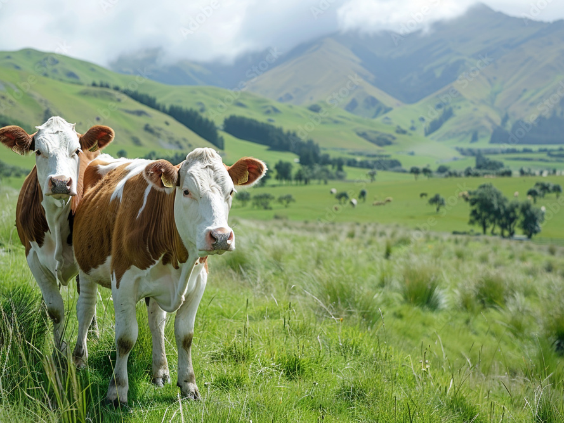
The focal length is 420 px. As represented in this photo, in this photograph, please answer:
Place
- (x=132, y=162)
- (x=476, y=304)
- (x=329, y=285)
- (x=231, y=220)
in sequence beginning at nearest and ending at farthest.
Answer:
(x=132, y=162) → (x=329, y=285) → (x=476, y=304) → (x=231, y=220)

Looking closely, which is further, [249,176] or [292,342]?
[292,342]

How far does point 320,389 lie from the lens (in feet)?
13.9

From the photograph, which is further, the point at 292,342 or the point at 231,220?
the point at 231,220

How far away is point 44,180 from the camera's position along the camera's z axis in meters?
4.01

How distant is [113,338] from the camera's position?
4.49 m

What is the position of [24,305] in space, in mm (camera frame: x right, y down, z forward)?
(-2834, 1034, 4599)

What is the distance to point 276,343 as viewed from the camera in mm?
4902

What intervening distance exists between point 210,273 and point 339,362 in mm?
4398

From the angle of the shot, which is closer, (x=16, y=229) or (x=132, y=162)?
(x=132, y=162)

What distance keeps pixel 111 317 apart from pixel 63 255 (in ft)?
3.54

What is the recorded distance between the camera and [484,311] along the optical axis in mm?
9839

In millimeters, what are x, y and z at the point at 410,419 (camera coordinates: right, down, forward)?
(1046, 1691, 3397)

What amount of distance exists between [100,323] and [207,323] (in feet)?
4.34

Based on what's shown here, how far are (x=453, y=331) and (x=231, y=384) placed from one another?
18.1 feet

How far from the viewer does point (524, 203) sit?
48897mm

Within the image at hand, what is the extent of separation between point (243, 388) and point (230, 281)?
14.1 feet

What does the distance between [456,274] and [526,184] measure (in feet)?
251

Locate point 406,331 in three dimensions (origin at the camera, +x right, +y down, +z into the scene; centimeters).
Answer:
(225, 216, 753)

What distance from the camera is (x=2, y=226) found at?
814 cm

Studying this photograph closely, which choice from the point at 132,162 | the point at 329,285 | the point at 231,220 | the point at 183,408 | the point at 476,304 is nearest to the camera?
the point at 183,408

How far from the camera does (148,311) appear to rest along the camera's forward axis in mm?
4280

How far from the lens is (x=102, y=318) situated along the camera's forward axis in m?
5.20
